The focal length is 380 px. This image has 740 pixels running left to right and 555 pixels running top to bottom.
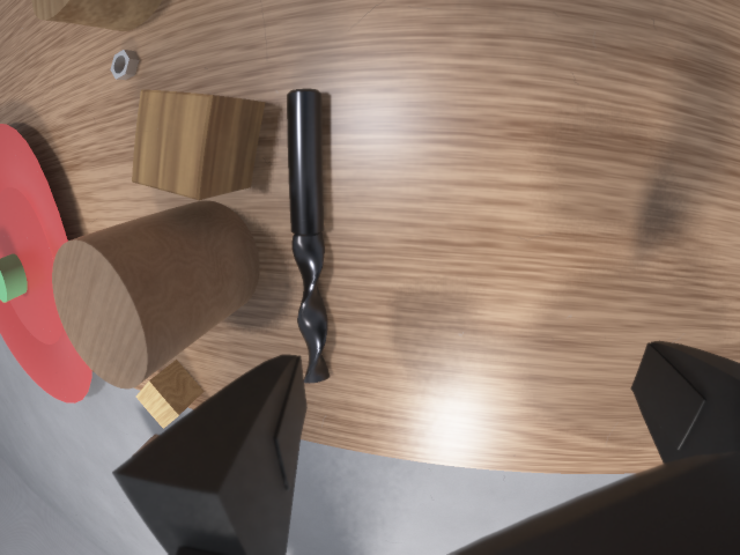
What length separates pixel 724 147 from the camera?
9.0 cm

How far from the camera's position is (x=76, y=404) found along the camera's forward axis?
25.4 cm

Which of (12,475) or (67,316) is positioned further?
(12,475)

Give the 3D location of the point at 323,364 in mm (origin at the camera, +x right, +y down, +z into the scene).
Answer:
(-19, 36, 156)

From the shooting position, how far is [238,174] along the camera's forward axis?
5.12 inches

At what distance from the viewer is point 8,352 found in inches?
11.15

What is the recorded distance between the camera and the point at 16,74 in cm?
16.1

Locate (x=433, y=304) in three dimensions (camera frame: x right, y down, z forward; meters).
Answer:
(0.023, 0.010, 0.139)

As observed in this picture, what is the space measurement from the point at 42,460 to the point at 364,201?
62.1 cm

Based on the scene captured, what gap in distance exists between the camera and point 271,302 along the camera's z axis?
0.16m

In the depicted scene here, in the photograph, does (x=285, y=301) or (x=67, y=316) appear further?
(x=285, y=301)

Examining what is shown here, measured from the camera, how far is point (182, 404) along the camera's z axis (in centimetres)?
17.4

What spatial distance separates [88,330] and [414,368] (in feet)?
0.40

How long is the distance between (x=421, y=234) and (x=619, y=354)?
0.299 ft

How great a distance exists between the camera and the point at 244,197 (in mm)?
145

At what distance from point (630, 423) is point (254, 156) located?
0.19m

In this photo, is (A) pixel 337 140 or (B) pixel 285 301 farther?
(B) pixel 285 301
